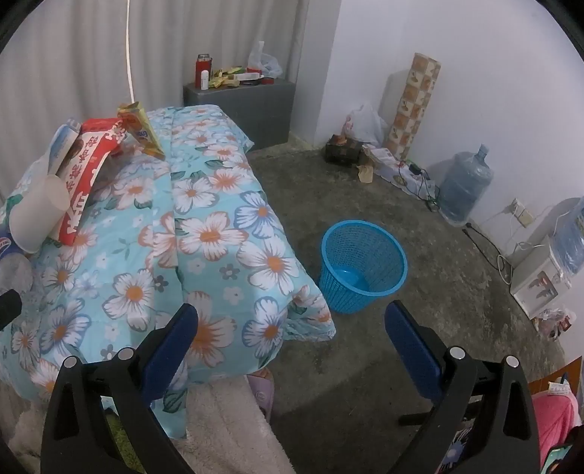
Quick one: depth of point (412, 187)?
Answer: 46 in
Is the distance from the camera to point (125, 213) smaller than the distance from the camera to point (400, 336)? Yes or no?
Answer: no
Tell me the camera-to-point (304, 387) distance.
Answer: 22 in
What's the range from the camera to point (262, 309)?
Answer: 8 in
